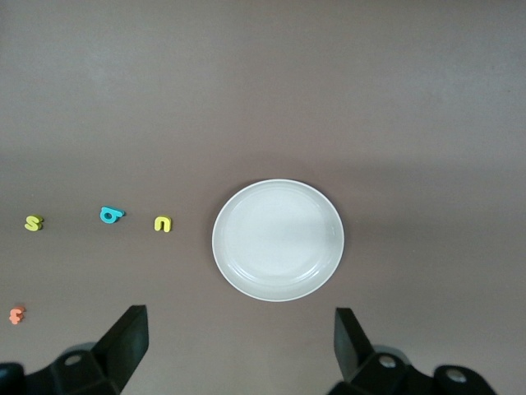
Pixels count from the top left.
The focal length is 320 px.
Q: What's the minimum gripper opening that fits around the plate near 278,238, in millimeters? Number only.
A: 196
